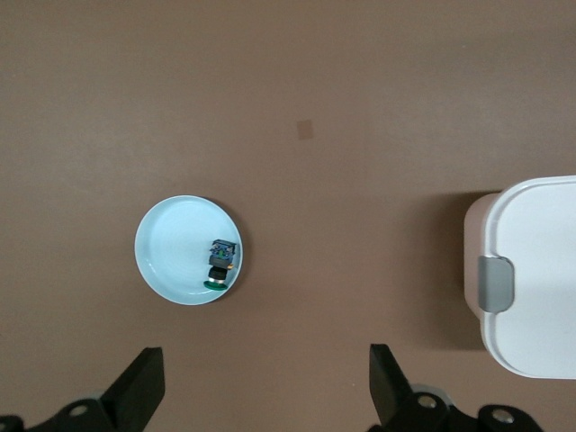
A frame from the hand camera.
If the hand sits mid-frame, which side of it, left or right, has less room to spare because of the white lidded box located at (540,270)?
right
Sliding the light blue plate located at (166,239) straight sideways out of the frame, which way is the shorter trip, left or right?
left
